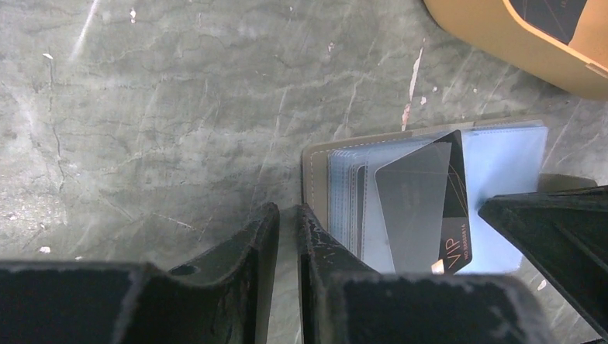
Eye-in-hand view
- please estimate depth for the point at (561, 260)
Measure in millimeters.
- Around 161 millimeters.
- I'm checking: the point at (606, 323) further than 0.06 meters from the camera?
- Yes.
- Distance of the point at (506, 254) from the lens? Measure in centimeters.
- Close to 22 centimeters.
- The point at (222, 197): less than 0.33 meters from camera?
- Yes.
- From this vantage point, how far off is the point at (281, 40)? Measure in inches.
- Maybe 5 inches.
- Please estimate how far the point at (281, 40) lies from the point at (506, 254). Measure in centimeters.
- Best guess: 20 centimeters.
